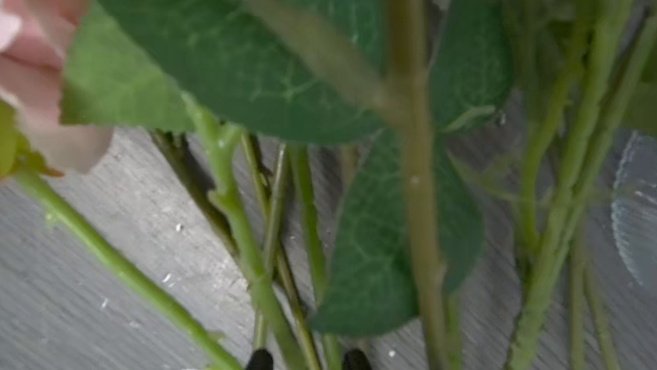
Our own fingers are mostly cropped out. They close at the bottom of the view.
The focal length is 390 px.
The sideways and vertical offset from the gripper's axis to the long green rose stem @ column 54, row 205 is 0.074m left and 0.021m up.
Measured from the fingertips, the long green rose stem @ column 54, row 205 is 0.084m away.
